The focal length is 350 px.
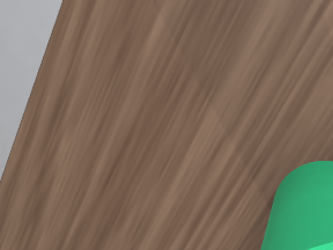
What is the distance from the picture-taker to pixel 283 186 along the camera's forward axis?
175 millimetres

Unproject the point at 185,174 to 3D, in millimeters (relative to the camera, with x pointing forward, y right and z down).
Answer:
(205, 12, 29)

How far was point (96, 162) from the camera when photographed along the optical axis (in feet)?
0.720

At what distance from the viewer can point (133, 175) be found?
215 millimetres

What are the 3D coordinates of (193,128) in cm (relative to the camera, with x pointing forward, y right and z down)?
(19.6, 1.6, 0.2)

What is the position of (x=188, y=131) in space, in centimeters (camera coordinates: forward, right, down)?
(19.7, 1.3, 0.4)

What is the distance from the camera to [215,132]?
193 mm

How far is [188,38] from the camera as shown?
18.3 centimetres

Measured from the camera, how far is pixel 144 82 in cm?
19.7

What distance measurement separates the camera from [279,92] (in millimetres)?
177

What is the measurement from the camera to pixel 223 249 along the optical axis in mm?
212

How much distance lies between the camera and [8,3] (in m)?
1.064
